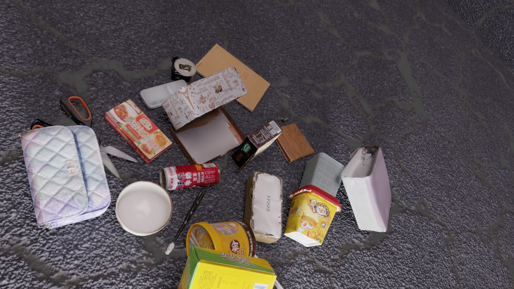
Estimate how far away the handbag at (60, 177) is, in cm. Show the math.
Opposite edges: (55, 125), (76, 222)
Real span across the line of sight ~ 19.5 cm
Span in the image = sqrt((76 - 55)**2 + (222 - 125)**2) = 99 px
Focal length ~ 370 px
Distance = focal length * real span / span in the image = 370 * 19.5 / 99 = 72.9 cm
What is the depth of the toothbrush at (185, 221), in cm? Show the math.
Opposite edges: (204, 189), (166, 254)
Real span across the line of sight ~ 17.2 cm
Span in the image = sqrt((204 - 166)**2 + (254 - 189)**2) = 75 px
Distance = focal length * real span / span in the image = 370 * 17.2 / 75 = 84.9 cm
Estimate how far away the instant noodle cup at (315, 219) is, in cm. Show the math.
Opposite edges: (322, 189), (294, 240)
Real span across the line of sight ~ 14.7 cm
Span in the image = sqrt((322 - 294)**2 + (240 - 189)**2) = 58 px
Distance = focal length * real span / span in the image = 370 * 14.7 / 58 = 93.8 cm
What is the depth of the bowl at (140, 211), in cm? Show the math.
Opposite edges: (115, 209), (172, 209)
Real span across the line of sight ~ 12.0 cm
Span in the image = 172 - 115 = 57 px
Distance = focal length * real span / span in the image = 370 * 12.0 / 57 = 77.9 cm
